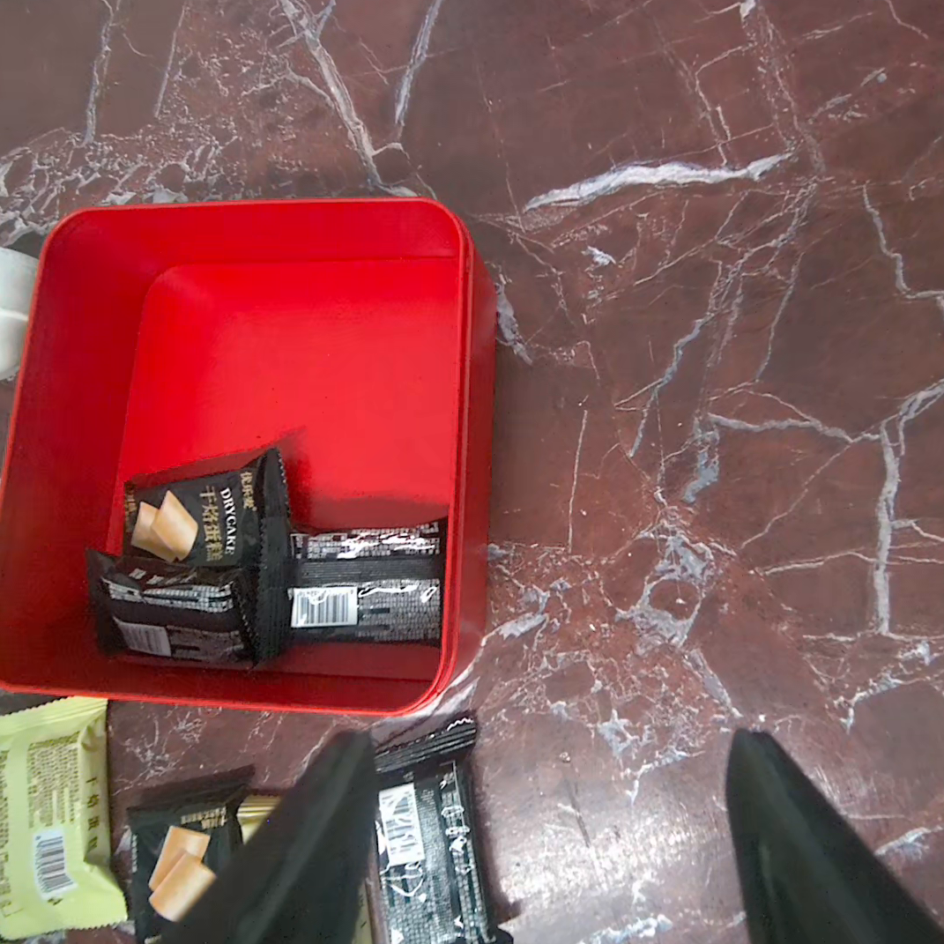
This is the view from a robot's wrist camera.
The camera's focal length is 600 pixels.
### End effector frame, image vertical: up or down toward the black packet @ (430,855)?
down

### Does reaching the black packet @ (430,855) mean moving the hand left or right?
left

### Which way to the red box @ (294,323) from the tool tip, left or right?
left

### How far forward, along the gripper's axis, is the black packet @ (430,855) from the tips of the jaws? Answer in cm. Number only.
7.8

### What advance is still needed to bring the fingertips level with the red box? Answer in cm. Number only.
22.3

